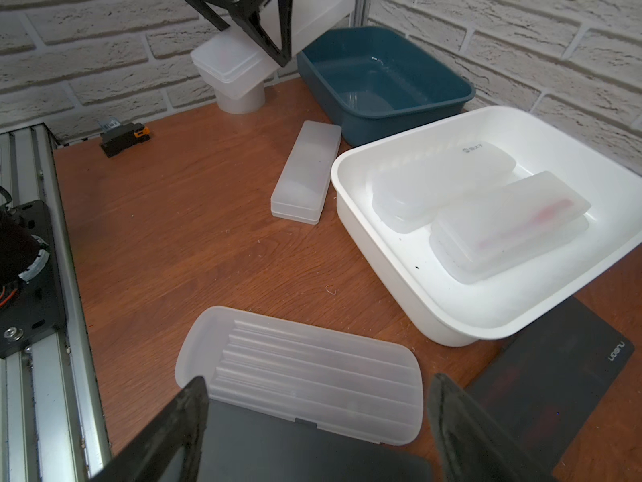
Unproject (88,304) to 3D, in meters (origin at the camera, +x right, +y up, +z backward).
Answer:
(-0.249, -0.063, -0.289)

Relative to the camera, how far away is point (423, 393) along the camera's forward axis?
0.820 feet

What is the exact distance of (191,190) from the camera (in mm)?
393

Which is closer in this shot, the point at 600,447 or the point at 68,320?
the point at 600,447

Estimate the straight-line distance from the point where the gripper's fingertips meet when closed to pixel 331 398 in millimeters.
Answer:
154

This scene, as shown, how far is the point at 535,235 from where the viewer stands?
1.021 ft

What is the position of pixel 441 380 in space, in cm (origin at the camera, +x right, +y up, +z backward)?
(4.1, -4.4, -9.3)

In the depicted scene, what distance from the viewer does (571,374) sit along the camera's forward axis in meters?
0.245

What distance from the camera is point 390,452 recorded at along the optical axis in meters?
0.204

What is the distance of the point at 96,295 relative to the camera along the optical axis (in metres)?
0.295

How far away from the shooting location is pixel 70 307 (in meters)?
0.285

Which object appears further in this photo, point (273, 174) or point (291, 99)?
point (291, 99)

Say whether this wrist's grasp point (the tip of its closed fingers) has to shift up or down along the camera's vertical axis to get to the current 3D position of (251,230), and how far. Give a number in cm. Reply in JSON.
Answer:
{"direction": "up", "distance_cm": 6.2}

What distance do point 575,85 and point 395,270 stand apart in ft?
1.571

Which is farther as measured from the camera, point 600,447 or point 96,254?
point 96,254

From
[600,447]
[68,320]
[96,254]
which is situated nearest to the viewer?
[600,447]

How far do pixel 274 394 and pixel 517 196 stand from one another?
347 mm

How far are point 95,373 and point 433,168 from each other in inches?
17.49

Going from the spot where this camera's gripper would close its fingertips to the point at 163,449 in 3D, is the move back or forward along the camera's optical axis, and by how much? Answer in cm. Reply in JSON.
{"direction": "back", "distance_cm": 2.8}

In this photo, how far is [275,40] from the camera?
0.287m

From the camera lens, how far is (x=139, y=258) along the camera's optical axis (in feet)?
1.064

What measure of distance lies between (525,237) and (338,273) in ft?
0.715

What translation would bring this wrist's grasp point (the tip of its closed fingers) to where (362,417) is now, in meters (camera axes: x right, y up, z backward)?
(0.034, -0.086, -0.128)

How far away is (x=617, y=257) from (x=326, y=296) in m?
0.288

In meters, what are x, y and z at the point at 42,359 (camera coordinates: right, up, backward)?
(-0.263, -0.105, -0.255)

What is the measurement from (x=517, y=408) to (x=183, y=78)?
714 mm

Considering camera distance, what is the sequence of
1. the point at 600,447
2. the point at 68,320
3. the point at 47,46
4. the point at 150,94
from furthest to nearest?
the point at 150,94
the point at 47,46
the point at 68,320
the point at 600,447
